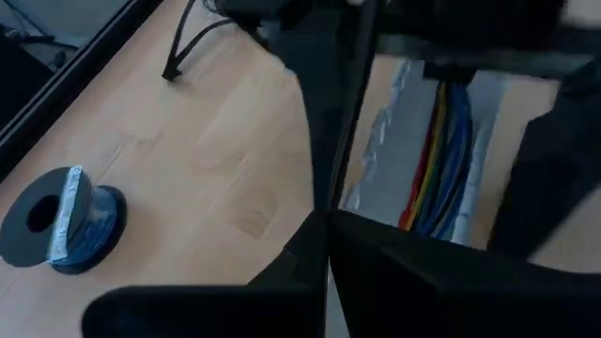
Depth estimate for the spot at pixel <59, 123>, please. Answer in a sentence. The depth at the spot at pixel <59, 123> is 28.8 centimeters.
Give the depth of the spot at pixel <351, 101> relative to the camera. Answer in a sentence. The camera sees the spot at pixel <351, 101> at a depth of 11.3 centimeters.
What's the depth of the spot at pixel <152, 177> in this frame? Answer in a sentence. The distance between the lens and the spot at pixel <152, 177> is 22.6 centimeters.
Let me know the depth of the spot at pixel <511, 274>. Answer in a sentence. The camera is separated from the spot at pixel <511, 274> by 4.8 centimeters.
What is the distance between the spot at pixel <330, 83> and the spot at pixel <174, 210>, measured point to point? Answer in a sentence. The segment joining the spot at pixel <330, 83> and the spot at pixel <174, 210> has a length of 14.6 centimeters.
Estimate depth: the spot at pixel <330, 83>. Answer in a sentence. Measured from the camera, the spot at pixel <330, 83> is 11.5 centimeters away.
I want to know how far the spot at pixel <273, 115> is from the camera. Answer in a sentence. The spot at pixel <273, 115> has a depth from the camera of 22.6 centimeters.
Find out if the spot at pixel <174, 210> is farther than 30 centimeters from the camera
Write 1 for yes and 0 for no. 0
